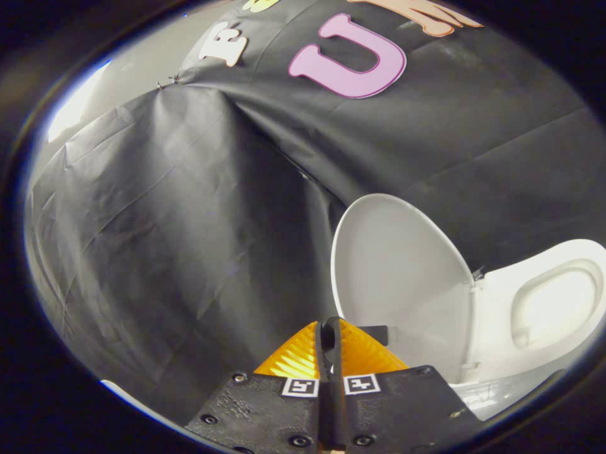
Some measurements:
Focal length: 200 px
What's the range from the camera to the surface at (213, 184)?

463mm

What distance separates the black cloth wall near (175, 240) from the surface at (248, 308)?

252mm

the camera and the black cloth wall near (175, 240) more than 530mm apart?

no

How far is the surface at (192, 268) away from the surface at (267, 92)?

554mm

what is distance between the surface at (213, 184) and the surface at (255, 270)

261mm

